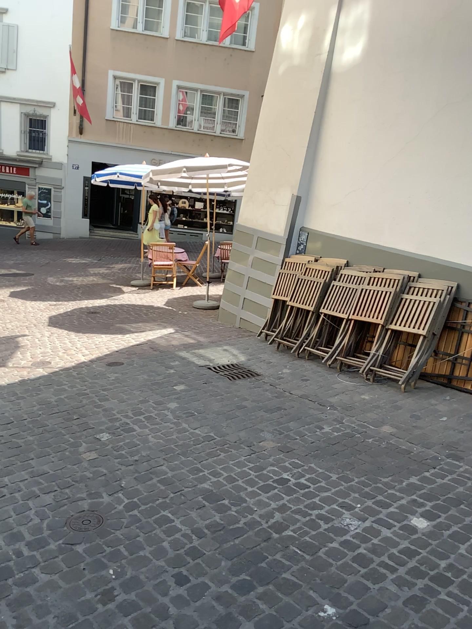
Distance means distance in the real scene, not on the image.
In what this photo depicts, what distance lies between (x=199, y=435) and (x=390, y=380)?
2103 mm

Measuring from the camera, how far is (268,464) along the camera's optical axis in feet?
10.4

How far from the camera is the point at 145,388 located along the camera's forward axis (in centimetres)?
448

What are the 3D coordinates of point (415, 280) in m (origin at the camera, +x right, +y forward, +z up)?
(1.69, 4.97, 0.31)

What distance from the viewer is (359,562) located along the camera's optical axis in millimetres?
2260

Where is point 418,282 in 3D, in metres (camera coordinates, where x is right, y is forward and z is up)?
(1.70, 4.93, 0.28)

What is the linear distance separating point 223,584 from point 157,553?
0.36 metres

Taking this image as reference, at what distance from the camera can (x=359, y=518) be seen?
2602mm

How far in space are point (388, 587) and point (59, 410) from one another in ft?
8.85

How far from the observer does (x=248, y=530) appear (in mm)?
2498

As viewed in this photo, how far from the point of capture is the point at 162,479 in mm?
2975

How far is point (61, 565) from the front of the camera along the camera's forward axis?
7.43 feet

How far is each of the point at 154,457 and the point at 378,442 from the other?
4.89ft

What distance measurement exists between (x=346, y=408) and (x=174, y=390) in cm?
143

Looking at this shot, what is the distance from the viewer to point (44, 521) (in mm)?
2574

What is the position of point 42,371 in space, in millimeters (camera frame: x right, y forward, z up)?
(-1809, 4852, -541)

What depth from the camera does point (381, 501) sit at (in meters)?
2.76

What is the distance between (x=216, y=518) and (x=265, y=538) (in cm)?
28
